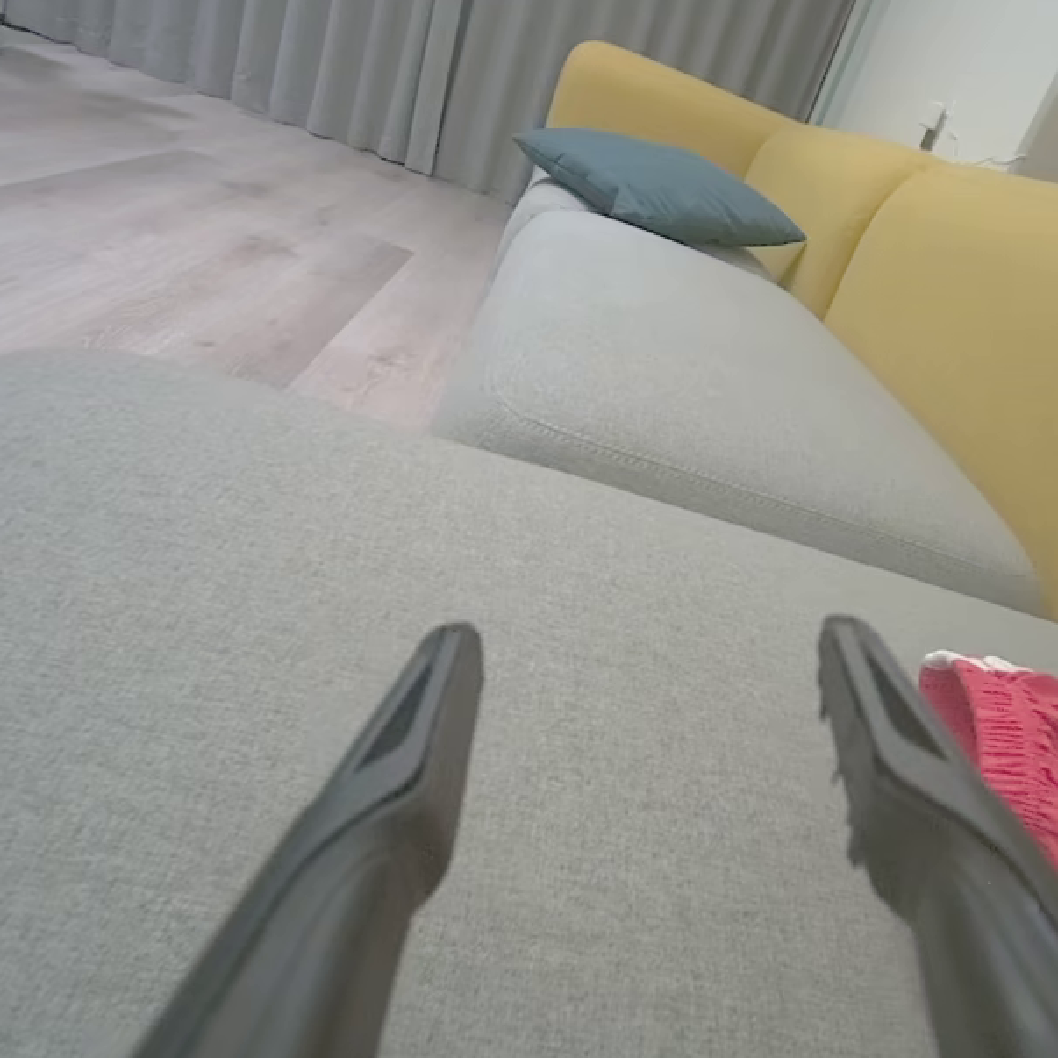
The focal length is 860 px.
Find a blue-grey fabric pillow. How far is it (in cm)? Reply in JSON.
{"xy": [655, 186], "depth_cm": 166.6}
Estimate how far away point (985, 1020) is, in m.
0.07
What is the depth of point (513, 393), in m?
0.69
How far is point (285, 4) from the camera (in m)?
3.16
